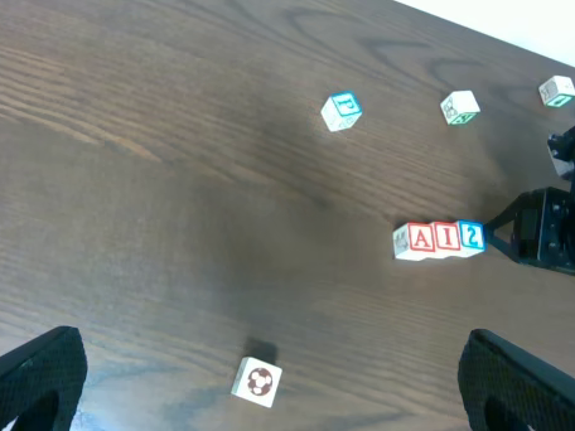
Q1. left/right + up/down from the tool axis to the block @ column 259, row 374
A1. left by 8 mm / down by 195 mm

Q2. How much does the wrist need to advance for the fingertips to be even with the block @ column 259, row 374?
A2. about 164 mm

